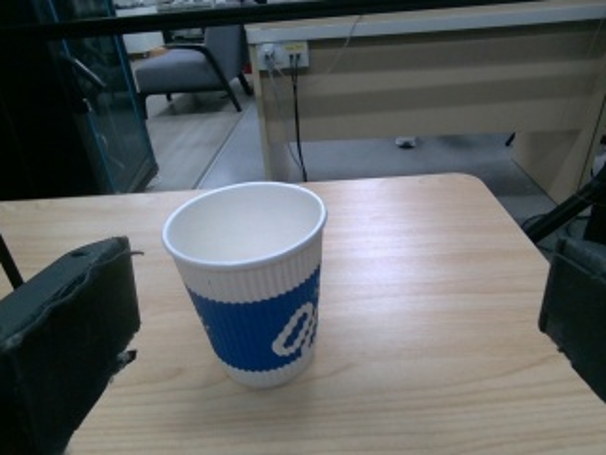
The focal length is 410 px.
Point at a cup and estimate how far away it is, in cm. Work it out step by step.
Position in the image: (241, 234)
Opposite edges: (226, 187), (308, 362)
Size in pixels = √((308 − 226)² + (362 − 187)²) = 193 px
Real size ≈ 10.7 cm
Distance from the camera = focal length × real size / size in pixels = 410 × 10.7 / 193 = 22.7 cm
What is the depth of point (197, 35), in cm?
339.0
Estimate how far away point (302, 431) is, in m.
0.200
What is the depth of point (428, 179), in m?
0.431
